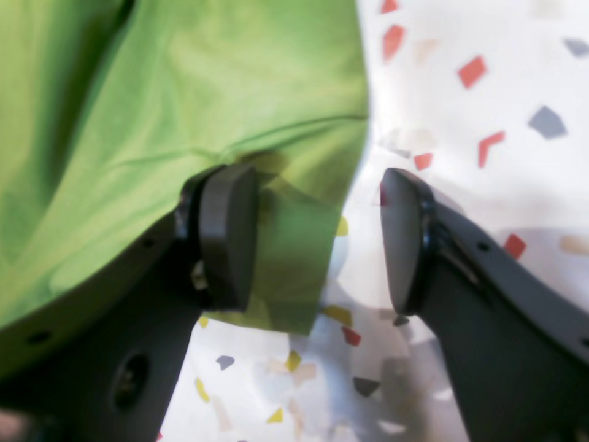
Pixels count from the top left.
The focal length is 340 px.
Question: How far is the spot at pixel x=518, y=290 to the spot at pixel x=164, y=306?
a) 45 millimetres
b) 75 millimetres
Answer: b) 75 millimetres

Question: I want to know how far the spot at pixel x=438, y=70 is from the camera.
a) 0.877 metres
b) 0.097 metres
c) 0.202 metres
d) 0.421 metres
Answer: b) 0.097 metres

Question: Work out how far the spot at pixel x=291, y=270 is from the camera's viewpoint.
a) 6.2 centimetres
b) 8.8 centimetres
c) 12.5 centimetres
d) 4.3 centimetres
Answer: c) 12.5 centimetres

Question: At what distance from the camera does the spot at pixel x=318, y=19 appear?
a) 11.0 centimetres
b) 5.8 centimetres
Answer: a) 11.0 centimetres

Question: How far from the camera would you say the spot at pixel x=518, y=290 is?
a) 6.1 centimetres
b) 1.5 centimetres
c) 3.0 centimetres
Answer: a) 6.1 centimetres

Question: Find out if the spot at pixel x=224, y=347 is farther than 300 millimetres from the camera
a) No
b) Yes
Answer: a) No

